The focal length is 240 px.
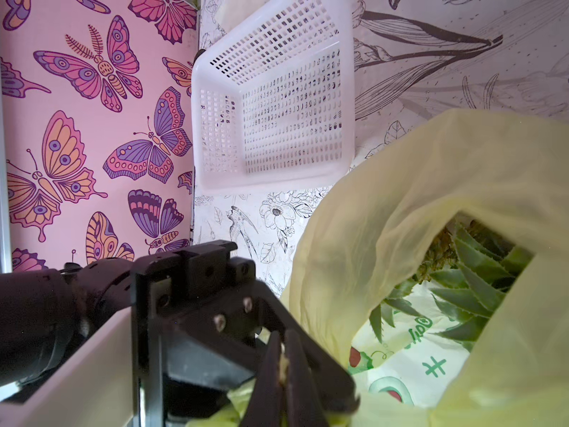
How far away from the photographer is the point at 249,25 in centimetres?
39.0

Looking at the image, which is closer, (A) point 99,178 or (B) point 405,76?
(B) point 405,76

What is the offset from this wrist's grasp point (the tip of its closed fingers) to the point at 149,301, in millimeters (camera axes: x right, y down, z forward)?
(-64, -10, 19)

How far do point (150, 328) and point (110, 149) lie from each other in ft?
2.173

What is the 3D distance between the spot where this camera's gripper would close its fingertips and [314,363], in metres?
0.023

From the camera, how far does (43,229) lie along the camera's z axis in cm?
54.0

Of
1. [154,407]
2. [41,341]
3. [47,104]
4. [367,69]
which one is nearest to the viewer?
[154,407]

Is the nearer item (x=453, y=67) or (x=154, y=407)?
(x=154, y=407)

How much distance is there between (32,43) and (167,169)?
356 millimetres

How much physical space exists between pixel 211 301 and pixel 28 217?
0.649 meters

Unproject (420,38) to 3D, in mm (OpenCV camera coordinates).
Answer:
(186, -224, 327)

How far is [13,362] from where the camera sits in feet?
0.402

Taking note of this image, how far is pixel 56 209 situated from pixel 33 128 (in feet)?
0.543

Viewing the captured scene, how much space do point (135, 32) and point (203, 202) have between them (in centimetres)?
44.4

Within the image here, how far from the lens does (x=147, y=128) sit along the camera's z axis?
670mm

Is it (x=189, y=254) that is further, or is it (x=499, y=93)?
(x=499, y=93)

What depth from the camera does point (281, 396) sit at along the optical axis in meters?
0.071

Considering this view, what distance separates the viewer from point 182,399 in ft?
0.381

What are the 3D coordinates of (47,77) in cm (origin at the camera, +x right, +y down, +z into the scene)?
(-51.0, -27.2, 50.4)

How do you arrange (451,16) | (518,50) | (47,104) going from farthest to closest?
(47,104) → (451,16) → (518,50)

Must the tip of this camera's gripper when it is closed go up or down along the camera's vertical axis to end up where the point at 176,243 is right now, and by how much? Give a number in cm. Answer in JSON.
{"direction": "down", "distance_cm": 4.2}

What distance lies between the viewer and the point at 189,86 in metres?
0.745

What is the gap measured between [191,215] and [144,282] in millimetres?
745

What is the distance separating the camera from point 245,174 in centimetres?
55.9

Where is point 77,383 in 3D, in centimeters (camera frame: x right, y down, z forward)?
(-7.5, 5.7, 8.7)

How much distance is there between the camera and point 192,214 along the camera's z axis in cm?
75.1

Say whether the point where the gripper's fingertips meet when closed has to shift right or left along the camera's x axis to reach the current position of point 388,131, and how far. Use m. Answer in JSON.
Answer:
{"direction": "right", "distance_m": 0.157}
